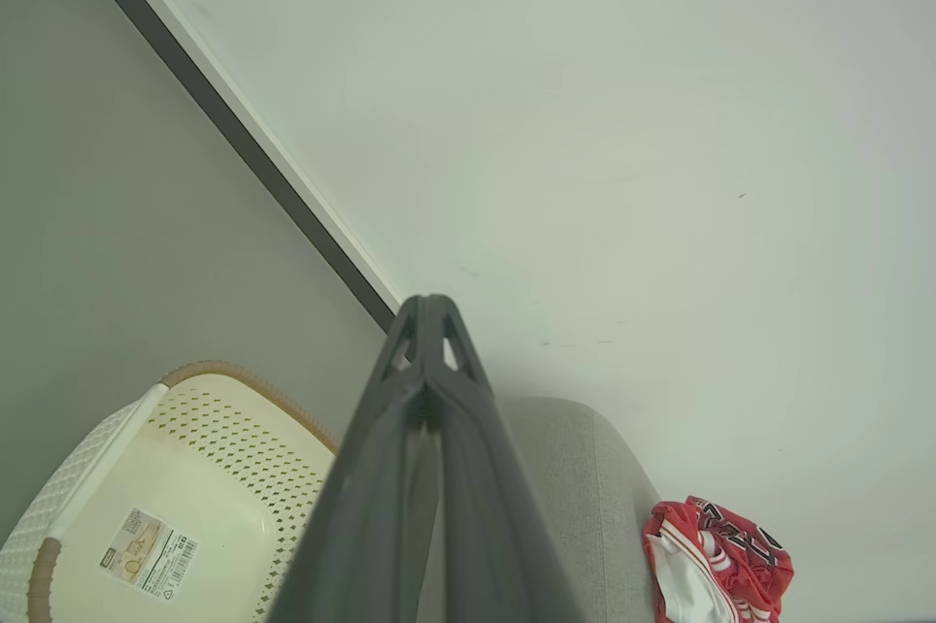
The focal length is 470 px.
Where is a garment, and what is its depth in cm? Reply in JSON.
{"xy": [723, 571], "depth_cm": 54.5}
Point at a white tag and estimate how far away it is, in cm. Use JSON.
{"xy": [150, 553], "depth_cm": 44.3}
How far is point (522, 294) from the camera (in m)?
0.741
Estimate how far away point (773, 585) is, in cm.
53.2
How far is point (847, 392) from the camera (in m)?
0.745
